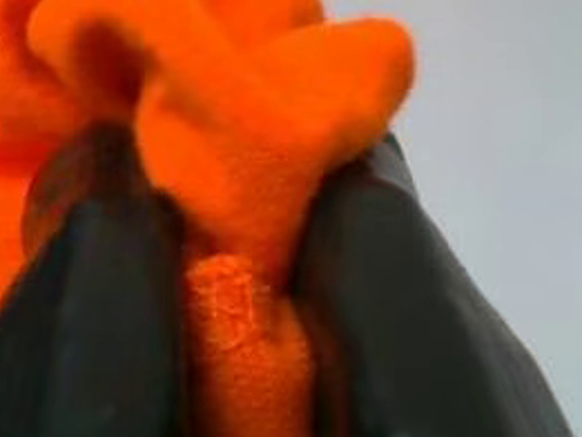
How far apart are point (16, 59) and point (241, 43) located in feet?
0.08

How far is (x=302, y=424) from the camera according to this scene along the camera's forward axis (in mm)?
67

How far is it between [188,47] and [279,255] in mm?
18

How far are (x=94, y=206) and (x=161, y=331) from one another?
12mm

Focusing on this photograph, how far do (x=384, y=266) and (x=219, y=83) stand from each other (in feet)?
0.06

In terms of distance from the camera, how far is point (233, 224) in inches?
2.73

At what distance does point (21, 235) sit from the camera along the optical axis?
93 mm

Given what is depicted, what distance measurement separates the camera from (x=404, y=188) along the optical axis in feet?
0.25

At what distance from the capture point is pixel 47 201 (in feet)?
0.26

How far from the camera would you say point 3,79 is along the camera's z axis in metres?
0.09

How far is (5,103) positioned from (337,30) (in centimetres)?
3.4

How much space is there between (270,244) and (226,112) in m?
0.01

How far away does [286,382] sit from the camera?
0.219 ft

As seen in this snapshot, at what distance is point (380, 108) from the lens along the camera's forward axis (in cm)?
7.7

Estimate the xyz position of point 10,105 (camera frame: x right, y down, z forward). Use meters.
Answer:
(-0.028, -0.011, 0.089)

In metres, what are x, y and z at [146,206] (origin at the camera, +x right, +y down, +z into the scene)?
(-0.011, -0.001, 0.069)

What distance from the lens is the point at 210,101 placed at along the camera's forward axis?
69 mm

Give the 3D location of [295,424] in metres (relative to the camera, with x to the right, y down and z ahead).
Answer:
(0.000, 0.014, 0.067)
